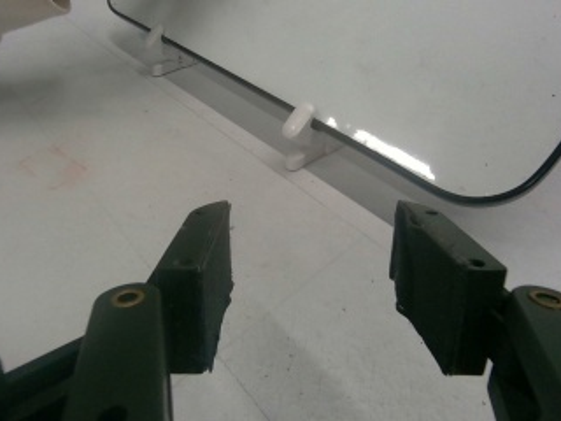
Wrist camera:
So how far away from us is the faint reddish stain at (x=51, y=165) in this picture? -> 24.1 cm.
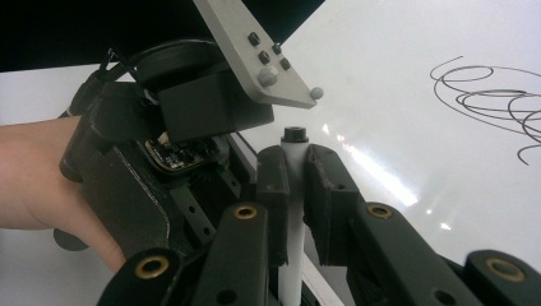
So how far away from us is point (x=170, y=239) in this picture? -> 9.2 cm.
